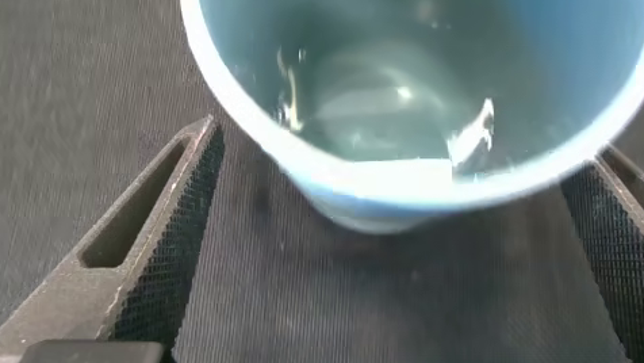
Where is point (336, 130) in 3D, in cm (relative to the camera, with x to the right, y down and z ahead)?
(0.5, -1.6, 13.8)

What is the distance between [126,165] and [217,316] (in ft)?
0.206

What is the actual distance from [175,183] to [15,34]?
0.437ft

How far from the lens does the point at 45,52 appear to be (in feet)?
0.569

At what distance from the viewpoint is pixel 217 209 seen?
0.512ft

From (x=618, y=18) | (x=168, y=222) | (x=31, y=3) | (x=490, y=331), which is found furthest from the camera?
(x=31, y=3)

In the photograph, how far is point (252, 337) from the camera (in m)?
0.146

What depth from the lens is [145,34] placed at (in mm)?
173

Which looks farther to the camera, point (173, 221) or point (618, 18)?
point (173, 221)

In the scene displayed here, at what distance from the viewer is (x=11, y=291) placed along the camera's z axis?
153 mm

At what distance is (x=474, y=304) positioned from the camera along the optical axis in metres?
0.145

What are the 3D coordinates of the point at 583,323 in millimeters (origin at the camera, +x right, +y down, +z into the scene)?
(86, 47, 141)

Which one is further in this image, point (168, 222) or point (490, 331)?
point (490, 331)

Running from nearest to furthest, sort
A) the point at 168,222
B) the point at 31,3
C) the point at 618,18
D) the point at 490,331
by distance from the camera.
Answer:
the point at 618,18, the point at 168,222, the point at 490,331, the point at 31,3

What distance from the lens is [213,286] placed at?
5.91 inches

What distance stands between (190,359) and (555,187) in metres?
0.136

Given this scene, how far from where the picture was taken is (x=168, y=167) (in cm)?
10.2

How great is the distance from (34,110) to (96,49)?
0.106 feet

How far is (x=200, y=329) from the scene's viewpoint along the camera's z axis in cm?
14.7

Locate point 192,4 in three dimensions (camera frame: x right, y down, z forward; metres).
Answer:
(-0.018, -0.025, 0.060)

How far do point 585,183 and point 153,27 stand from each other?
161mm

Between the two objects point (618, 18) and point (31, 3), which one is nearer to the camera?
point (618, 18)

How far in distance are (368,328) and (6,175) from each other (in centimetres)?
13.9
